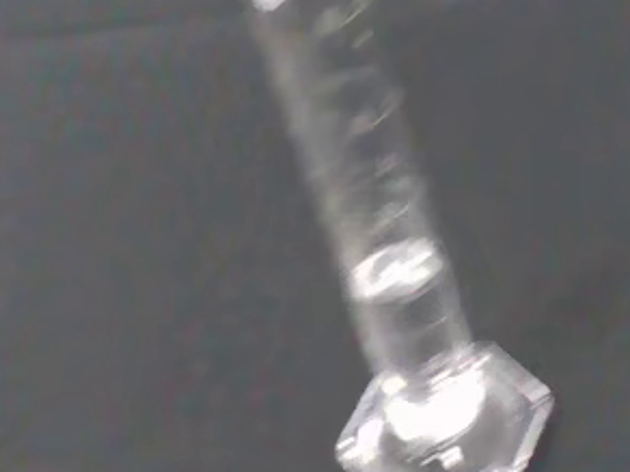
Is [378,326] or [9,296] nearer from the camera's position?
[378,326]

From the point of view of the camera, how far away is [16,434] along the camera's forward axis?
1.466 ft

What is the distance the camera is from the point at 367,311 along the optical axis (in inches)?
13.88

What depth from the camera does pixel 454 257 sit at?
45.0cm

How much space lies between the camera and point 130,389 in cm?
44.7

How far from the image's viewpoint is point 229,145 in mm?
531

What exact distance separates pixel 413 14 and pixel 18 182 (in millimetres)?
177

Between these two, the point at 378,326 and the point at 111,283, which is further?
the point at 111,283

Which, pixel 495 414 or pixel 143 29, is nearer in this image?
pixel 495 414

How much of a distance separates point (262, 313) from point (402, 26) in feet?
0.536

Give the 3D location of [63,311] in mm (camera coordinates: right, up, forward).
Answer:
(-89, -27, 485)

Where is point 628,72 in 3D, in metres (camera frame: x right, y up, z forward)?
(0.120, 0.063, 0.497)

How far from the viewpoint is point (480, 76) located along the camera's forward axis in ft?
1.703

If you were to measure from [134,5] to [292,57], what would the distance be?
354 mm

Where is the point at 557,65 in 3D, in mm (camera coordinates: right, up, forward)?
(95, 67, 510)

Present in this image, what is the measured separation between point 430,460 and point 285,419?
0.058 m

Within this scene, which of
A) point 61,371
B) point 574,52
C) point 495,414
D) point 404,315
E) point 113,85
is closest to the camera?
point 404,315

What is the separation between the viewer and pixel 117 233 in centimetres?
51.0

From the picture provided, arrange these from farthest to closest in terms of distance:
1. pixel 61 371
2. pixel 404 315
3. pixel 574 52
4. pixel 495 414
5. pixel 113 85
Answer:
1. pixel 113 85
2. pixel 574 52
3. pixel 61 371
4. pixel 495 414
5. pixel 404 315

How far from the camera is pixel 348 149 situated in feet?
1.012

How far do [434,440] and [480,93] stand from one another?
17.9cm

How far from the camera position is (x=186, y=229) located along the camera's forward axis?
500 millimetres
